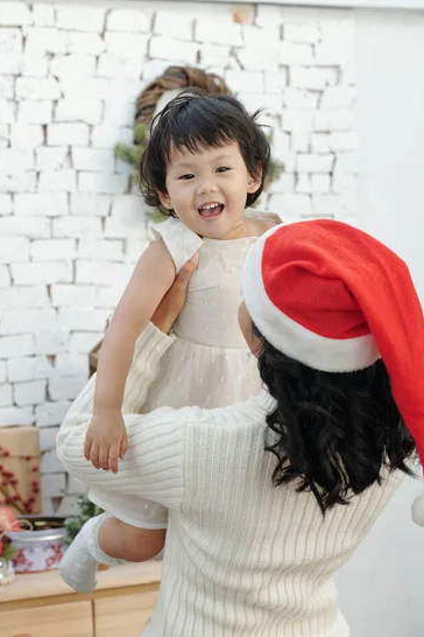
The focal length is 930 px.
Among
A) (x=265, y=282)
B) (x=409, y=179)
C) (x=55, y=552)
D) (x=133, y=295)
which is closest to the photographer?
(x=265, y=282)

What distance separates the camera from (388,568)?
2.82 m

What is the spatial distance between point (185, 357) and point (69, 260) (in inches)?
43.9

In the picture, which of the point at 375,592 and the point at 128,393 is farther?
the point at 375,592

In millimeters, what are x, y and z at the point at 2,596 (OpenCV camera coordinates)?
(-462, 614, 2050)

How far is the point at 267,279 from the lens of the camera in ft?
3.48

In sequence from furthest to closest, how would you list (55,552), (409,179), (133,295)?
(409,179) > (55,552) > (133,295)

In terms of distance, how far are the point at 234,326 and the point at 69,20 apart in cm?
133

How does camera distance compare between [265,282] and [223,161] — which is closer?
[265,282]

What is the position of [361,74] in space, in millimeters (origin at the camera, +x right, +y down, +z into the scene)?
(442, -721, 2749)

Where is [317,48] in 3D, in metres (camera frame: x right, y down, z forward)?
(0.30, -0.78, 2.68)

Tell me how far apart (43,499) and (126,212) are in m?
0.81

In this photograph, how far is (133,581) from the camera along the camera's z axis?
7.06 ft

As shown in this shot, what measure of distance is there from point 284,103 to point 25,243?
843 millimetres

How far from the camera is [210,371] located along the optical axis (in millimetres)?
1451

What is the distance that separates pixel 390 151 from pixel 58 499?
1399 mm

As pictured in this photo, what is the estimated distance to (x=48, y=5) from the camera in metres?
2.43

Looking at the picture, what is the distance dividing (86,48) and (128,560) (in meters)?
1.53

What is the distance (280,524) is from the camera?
116cm

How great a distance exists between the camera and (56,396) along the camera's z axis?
2487 mm

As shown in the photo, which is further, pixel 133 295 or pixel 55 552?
pixel 55 552

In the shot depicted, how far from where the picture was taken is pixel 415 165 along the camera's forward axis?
2806 millimetres

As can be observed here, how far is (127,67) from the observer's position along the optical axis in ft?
8.23
